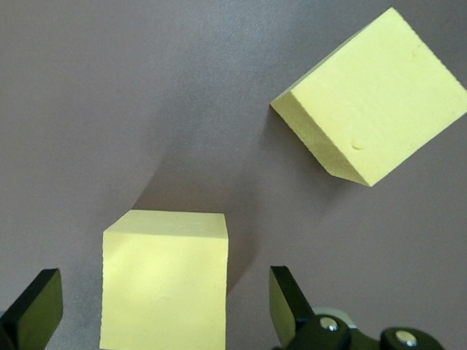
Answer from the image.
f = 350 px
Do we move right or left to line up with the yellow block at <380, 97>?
right
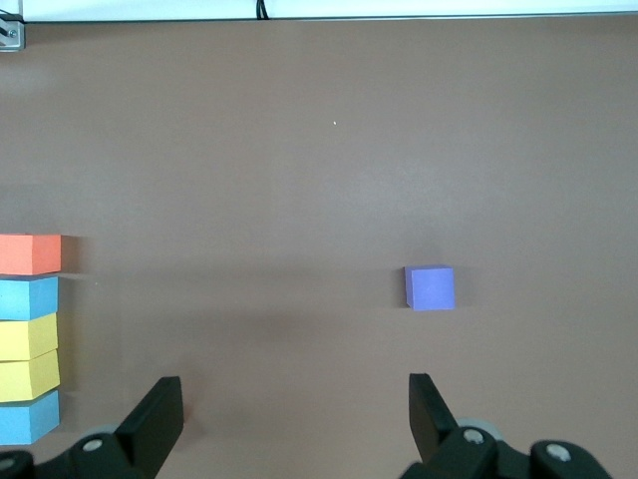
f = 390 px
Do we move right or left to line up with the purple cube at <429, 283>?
right
